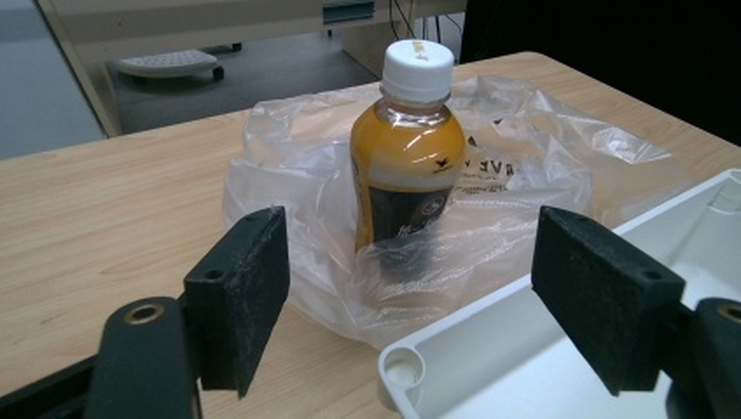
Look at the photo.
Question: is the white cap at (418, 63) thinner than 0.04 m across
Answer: yes

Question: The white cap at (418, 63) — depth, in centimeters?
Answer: approx. 15 cm

